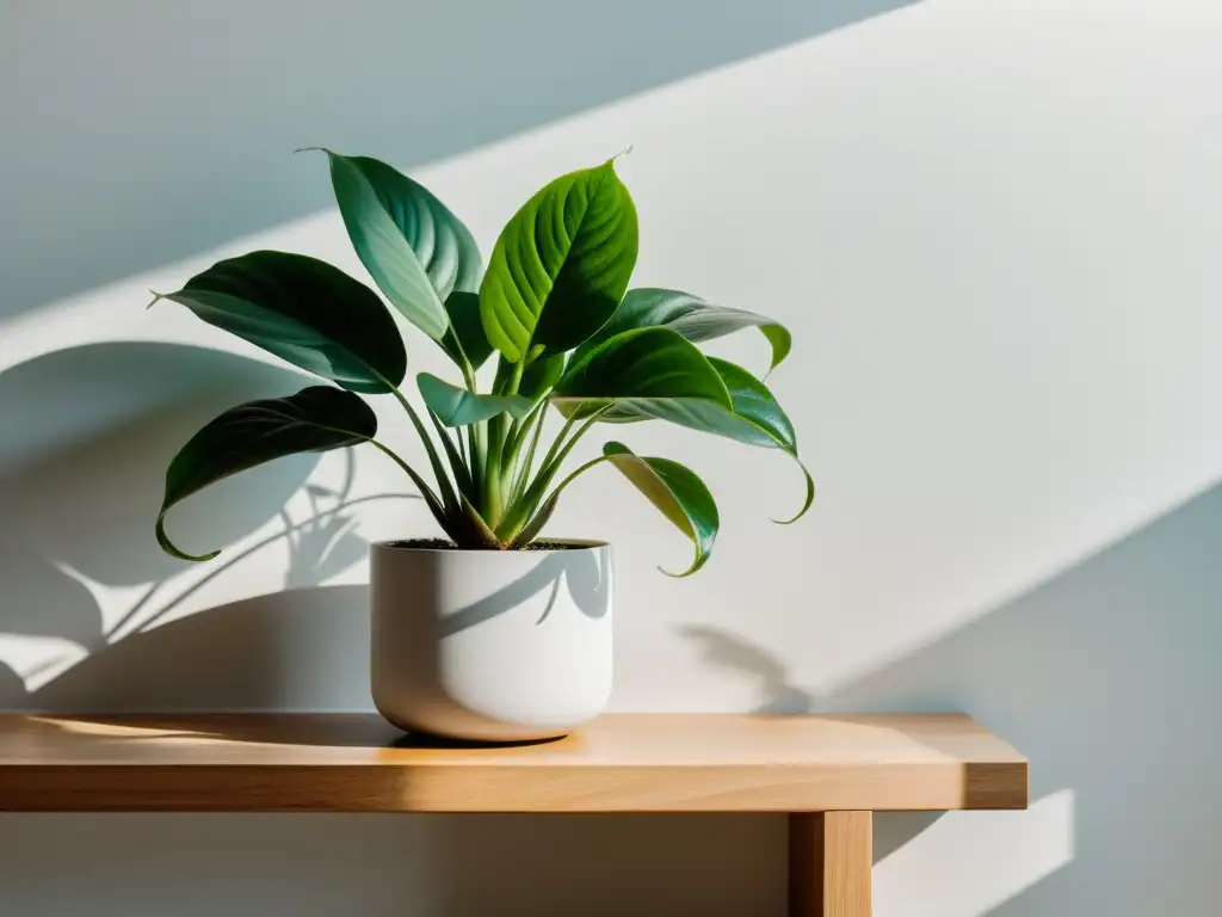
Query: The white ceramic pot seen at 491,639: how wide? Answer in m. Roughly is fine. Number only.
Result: 0.15
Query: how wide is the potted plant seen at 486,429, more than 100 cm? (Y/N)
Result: N
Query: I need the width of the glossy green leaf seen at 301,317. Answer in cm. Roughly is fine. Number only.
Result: 7
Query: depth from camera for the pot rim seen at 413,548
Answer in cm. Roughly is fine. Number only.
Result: 113
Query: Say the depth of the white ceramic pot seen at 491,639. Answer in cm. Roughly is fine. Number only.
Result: 110
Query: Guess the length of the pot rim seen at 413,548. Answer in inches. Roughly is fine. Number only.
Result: 6
